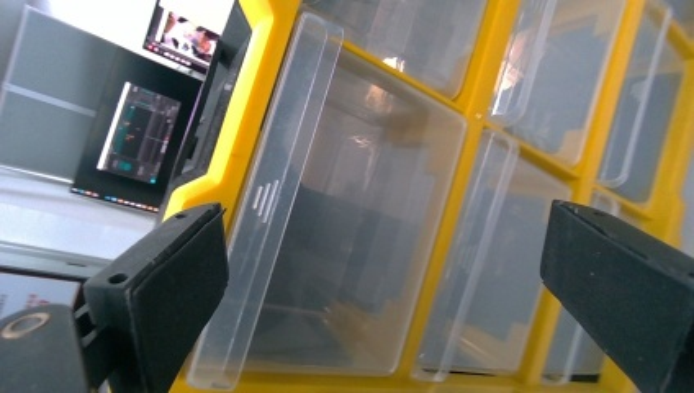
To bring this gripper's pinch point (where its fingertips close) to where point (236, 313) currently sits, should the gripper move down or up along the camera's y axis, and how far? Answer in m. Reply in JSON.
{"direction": "down", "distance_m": 0.027}

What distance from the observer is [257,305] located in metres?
0.104

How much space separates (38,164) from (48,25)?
589 millimetres

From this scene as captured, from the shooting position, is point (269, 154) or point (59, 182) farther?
point (59, 182)

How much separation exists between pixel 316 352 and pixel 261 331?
2.3 centimetres

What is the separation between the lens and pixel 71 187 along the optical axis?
4.648ft

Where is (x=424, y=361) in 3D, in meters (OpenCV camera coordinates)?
(0.034, 0.071, 0.151)

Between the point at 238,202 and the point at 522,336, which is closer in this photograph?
the point at 238,202

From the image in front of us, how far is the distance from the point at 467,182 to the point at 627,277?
8.8 centimetres

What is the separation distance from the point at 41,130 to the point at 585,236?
2013mm

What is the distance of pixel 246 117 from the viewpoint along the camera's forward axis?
0.108 metres

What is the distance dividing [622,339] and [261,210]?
94 mm

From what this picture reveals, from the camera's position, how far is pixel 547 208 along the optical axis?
0.633ft

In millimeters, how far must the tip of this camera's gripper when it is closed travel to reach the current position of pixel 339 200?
26

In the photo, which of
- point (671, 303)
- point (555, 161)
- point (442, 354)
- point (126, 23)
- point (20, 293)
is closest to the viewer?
point (671, 303)

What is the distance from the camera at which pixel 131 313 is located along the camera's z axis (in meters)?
0.058

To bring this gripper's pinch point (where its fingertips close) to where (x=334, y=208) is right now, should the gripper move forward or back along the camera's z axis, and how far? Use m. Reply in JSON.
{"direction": "forward", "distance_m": 0.021}

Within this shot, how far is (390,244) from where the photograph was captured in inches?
5.63

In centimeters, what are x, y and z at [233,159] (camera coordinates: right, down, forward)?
(-3.5, -1.1, 10.8)

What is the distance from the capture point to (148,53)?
4.690ft

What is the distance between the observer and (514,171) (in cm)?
17.7

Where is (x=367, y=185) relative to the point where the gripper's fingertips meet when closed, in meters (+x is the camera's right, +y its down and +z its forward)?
(-0.003, -0.011, 0.026)

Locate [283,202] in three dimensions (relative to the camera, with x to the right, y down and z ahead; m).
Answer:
(-0.019, 0.002, 0.109)

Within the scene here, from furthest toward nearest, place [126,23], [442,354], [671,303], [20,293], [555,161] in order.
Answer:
[126,23]
[20,293]
[555,161]
[442,354]
[671,303]

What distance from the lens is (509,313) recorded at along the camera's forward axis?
187 mm

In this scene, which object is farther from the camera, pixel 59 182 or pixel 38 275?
pixel 59 182

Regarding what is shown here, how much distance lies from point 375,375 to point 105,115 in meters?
1.649
